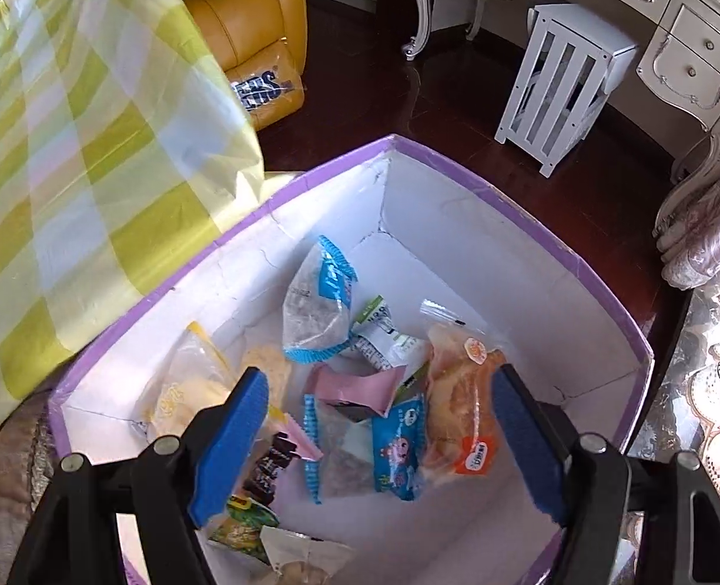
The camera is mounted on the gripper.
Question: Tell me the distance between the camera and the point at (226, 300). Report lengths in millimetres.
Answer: 254 mm

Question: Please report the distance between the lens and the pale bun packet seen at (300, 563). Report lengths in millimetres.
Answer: 197 mm

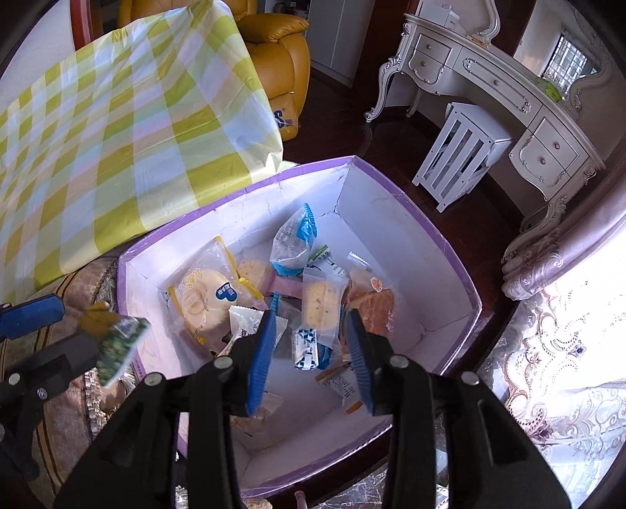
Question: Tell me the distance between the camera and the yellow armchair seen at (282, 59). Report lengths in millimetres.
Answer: 757 mm

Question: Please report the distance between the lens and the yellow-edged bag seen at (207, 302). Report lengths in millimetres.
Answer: 239 mm

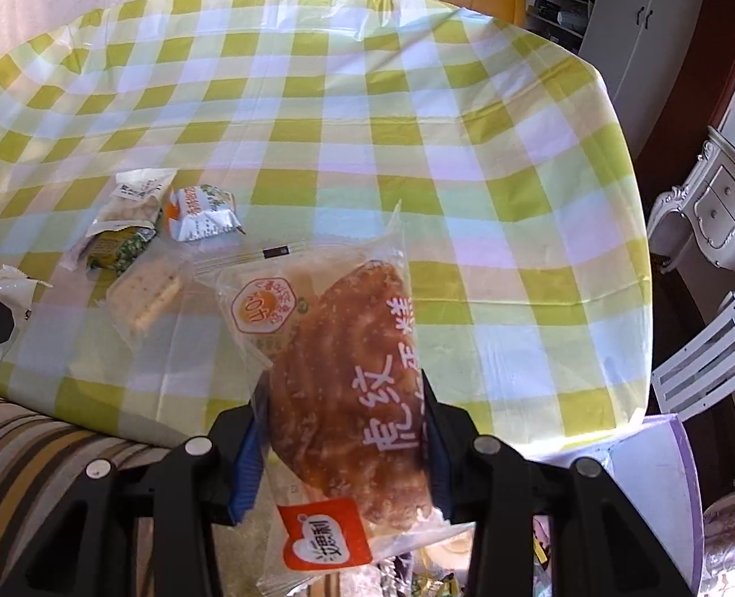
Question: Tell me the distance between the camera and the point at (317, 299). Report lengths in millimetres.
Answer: 108 mm

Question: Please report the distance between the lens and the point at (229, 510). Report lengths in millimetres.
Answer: 61 mm

